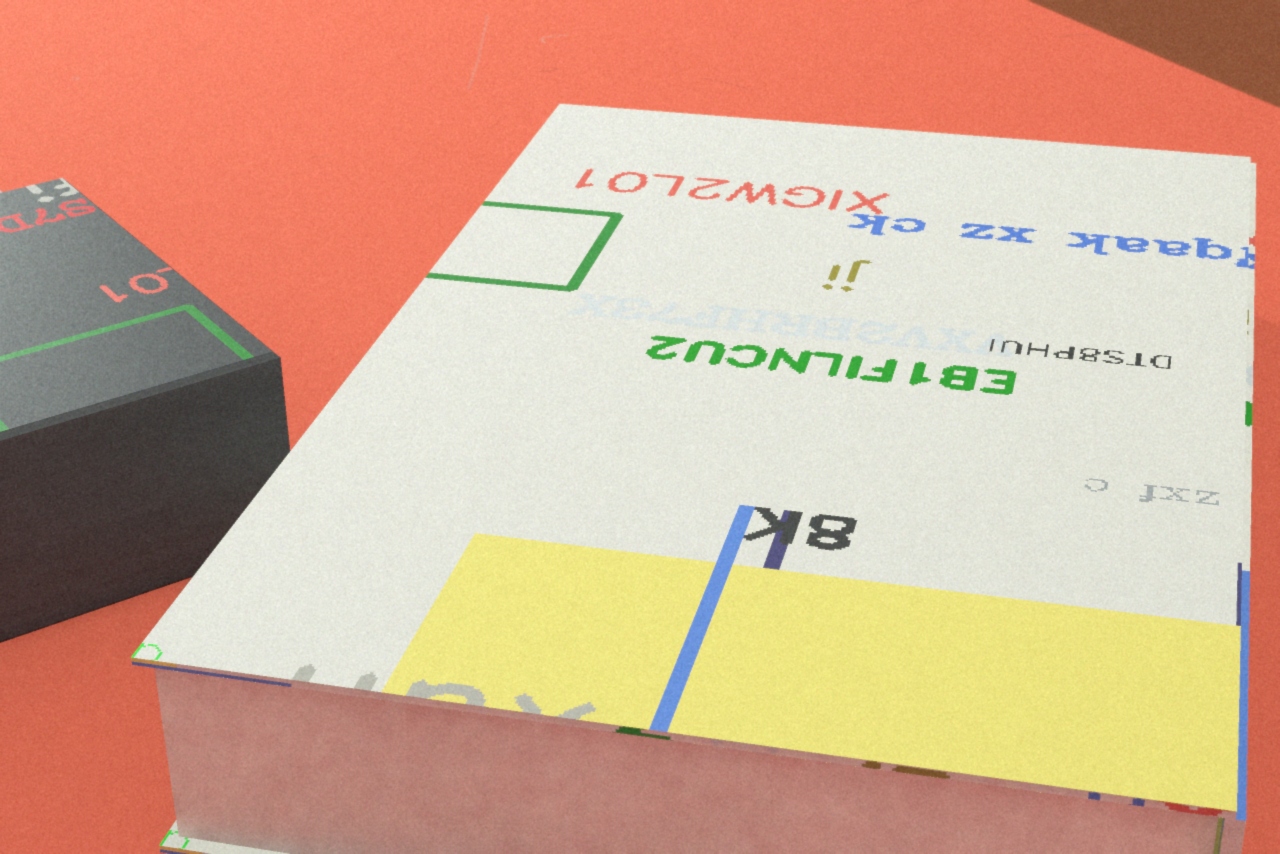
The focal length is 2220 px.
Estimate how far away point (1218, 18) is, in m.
2.672
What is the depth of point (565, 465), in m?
0.276
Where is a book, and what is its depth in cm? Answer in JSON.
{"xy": [758, 517], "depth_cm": 26.4}
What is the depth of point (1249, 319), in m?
0.311
